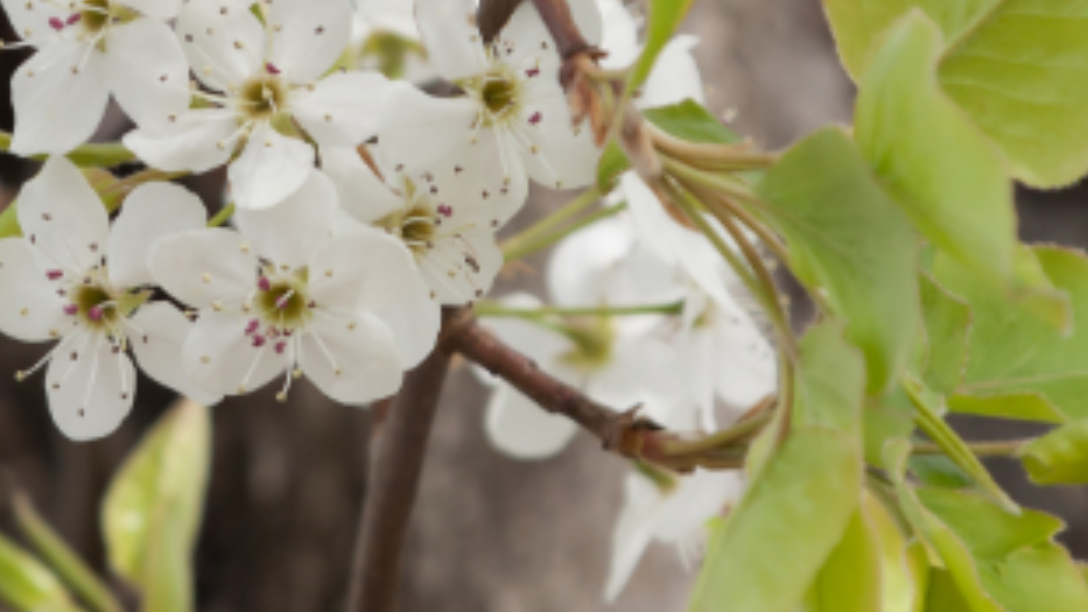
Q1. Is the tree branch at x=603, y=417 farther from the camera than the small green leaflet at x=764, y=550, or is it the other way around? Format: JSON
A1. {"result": "tree branch"}

